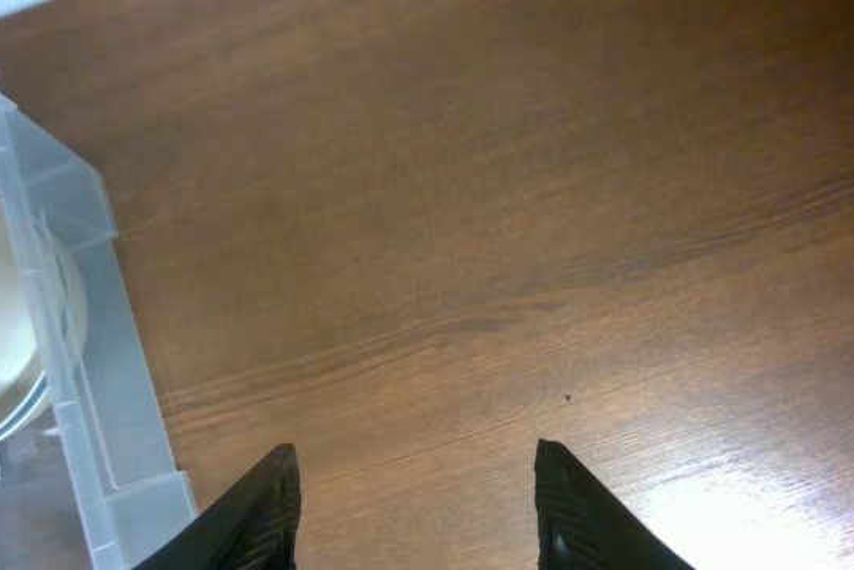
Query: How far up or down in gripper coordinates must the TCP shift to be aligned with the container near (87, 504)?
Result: 0.153 metres down
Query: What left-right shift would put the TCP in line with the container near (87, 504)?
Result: 0.173 metres to the left
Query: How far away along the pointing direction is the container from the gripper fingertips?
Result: 0.129 metres
